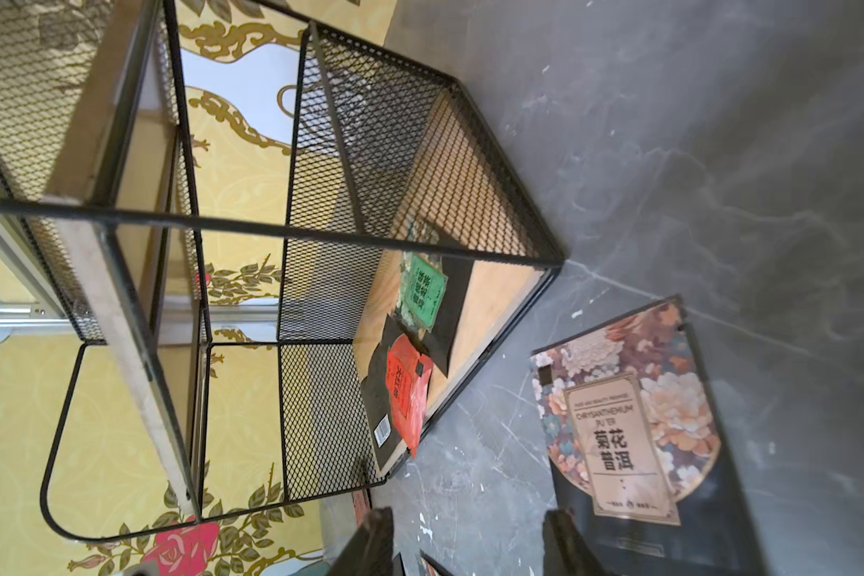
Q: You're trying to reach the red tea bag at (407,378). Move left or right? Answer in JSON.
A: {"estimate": "left"}
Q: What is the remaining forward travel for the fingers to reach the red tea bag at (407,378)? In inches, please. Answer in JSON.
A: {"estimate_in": 6.6}
